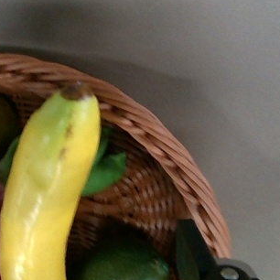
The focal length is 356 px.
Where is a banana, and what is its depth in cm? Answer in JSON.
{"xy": [46, 204], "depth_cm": 18.0}
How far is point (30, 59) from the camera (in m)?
0.20
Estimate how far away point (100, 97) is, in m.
0.19
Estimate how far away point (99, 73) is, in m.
0.26
